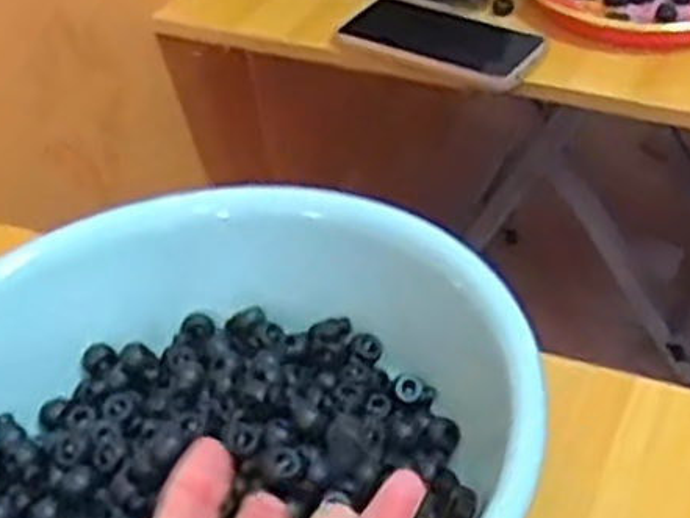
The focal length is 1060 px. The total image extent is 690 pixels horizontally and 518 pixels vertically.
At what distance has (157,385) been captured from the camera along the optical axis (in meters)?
0.577

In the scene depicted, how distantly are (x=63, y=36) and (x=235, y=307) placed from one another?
1.271 feet

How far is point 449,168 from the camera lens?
114.8 cm

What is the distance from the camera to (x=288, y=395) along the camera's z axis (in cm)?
53.2

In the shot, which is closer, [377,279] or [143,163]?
[377,279]

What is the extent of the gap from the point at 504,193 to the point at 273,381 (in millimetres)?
665

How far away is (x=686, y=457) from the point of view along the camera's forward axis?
0.542m

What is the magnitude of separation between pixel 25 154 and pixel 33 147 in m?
0.011

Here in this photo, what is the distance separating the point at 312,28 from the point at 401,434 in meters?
0.462

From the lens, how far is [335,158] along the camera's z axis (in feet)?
3.783

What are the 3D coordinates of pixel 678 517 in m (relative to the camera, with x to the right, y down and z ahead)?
(0.176, 0.136, 0.544)

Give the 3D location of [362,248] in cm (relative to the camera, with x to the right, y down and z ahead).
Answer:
(1.1, -0.6, 55.5)

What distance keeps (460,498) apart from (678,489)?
132 millimetres

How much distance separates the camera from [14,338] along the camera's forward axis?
56.9 centimetres

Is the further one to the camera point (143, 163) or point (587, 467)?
point (143, 163)

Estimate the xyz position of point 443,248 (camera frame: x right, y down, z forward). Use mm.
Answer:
(51, -6, 533)

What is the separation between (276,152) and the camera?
1.122 meters

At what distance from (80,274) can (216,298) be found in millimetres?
71

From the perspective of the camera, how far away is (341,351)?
0.569m

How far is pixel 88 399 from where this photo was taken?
579 mm
